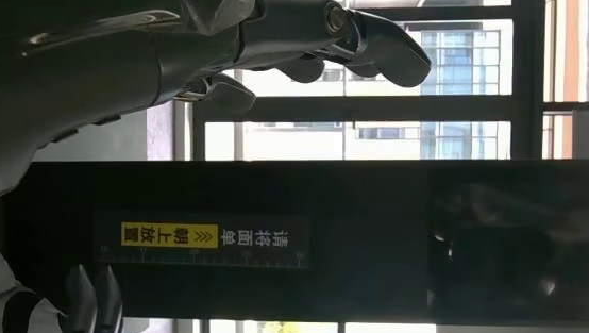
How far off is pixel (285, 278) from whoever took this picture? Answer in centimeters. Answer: around 42.1 cm
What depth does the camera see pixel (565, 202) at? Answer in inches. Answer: around 15.1 in
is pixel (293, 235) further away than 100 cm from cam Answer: no
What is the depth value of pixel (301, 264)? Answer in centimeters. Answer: around 41.9 cm
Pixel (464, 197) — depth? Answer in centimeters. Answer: around 40.1 cm
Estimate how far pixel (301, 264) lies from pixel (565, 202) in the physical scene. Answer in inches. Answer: around 9.3 in
